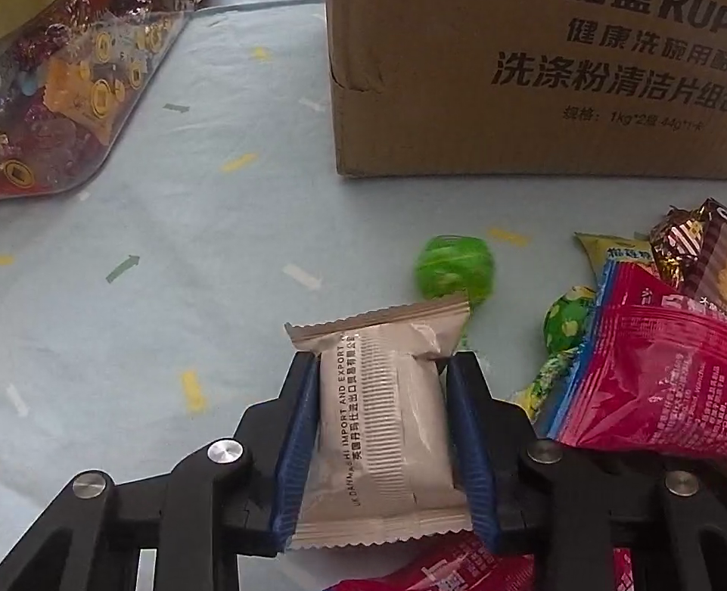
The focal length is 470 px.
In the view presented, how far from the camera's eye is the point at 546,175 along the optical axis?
17.9cm

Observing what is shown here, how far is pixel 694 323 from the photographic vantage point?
0.321 feet

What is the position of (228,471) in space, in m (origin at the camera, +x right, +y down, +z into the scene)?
(-0.023, 0.031, 0.075)

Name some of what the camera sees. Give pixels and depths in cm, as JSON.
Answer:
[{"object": "beige packet", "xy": [382, 433], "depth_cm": 10.1}]

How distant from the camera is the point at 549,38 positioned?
0.119m

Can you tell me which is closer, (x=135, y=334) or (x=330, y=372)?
(x=330, y=372)

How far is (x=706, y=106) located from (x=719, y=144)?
3.0 cm

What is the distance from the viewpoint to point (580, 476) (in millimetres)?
70

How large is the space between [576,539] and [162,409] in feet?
0.383

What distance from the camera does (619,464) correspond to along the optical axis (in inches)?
4.08

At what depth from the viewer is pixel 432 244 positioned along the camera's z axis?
14.0cm

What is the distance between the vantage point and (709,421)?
0.089 meters

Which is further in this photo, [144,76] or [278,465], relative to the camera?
[144,76]

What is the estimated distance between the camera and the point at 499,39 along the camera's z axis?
0.396 ft

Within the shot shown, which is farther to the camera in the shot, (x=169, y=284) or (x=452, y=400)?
(x=169, y=284)

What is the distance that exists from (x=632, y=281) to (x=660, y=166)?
9.5 centimetres

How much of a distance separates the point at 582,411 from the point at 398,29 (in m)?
0.116

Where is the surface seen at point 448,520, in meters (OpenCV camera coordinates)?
(0.019, 0.051, 0.095)
